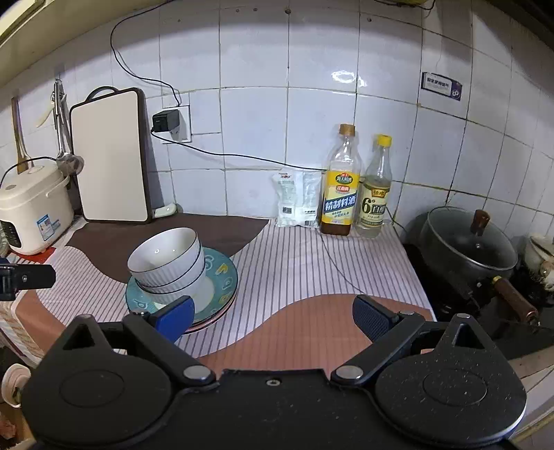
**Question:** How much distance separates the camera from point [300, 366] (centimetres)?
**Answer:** 33.9 cm

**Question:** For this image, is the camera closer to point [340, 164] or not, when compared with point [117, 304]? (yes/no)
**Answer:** no

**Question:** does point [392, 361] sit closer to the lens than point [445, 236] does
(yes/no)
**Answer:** yes

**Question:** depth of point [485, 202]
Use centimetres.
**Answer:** 56.9 cm

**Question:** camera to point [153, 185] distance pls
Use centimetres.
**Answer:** 65.8 cm

